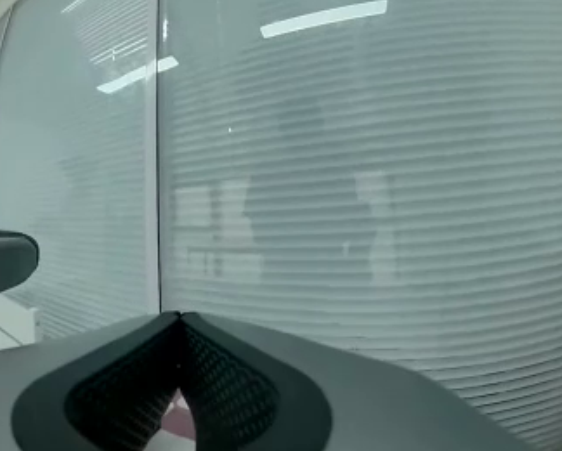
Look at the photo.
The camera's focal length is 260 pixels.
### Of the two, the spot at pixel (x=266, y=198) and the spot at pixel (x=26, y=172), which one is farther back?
The spot at pixel (x=26, y=172).

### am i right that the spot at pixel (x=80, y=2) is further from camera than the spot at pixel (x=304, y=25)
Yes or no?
Yes.

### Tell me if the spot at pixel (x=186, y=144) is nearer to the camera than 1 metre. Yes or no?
Yes.

